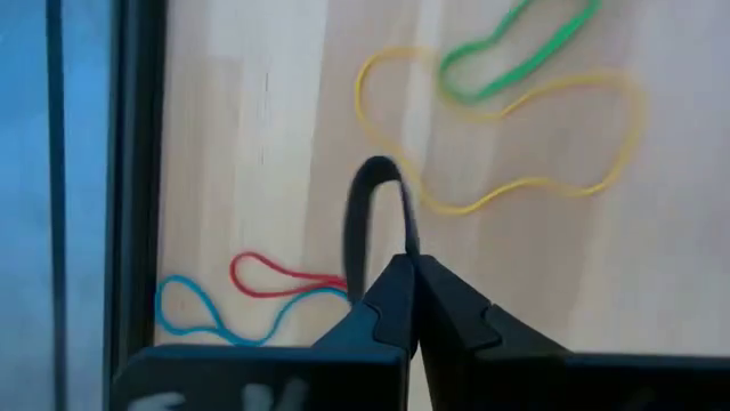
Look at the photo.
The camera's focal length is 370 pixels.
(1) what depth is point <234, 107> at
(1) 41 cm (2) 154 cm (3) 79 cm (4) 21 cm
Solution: (4)
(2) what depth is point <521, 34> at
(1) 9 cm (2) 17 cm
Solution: (2)
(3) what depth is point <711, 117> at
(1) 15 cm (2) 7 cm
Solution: (1)
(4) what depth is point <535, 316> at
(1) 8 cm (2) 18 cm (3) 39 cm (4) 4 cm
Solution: (2)
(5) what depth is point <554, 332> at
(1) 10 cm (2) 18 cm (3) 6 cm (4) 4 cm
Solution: (2)
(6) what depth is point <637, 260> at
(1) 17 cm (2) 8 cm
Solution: (1)
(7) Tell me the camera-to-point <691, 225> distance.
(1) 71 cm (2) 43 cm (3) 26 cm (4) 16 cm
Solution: (4)
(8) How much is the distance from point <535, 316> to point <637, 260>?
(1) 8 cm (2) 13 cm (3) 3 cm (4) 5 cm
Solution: (4)
